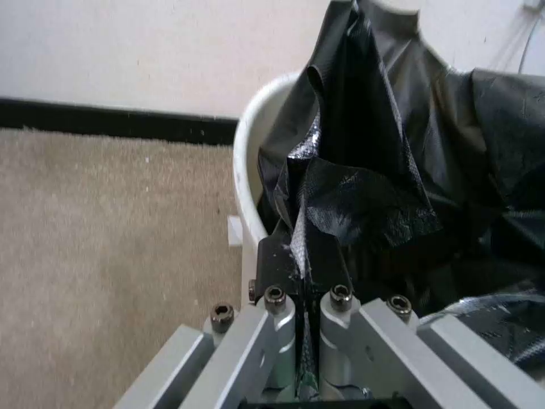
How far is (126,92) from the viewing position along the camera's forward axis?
1.767 ft

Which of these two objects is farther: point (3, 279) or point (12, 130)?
point (12, 130)

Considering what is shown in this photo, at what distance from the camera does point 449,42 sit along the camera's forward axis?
1.824 feet

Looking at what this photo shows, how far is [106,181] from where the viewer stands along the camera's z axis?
0.52m

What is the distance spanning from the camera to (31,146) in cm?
53.1

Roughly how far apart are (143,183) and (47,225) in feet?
0.52

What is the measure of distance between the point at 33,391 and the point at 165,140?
0.39 meters

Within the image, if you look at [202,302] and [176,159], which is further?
[176,159]

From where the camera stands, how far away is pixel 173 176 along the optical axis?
558 millimetres

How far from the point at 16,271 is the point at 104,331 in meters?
0.16

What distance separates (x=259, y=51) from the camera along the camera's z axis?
528 millimetres

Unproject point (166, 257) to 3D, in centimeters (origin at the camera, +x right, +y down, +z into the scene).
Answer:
(-17.9, 6.3, 46.4)

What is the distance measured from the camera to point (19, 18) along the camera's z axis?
0.45 meters

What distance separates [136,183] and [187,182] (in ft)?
0.31

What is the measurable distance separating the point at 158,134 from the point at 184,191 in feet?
0.42

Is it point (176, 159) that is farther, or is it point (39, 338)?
point (176, 159)

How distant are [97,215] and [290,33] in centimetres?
42.9

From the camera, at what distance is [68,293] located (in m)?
0.41

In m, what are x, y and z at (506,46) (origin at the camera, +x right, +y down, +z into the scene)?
(0.485, -0.251, 0.569)

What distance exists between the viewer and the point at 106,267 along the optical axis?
436mm

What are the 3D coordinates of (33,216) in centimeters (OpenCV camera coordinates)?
(-40.2, 1.2, 45.7)
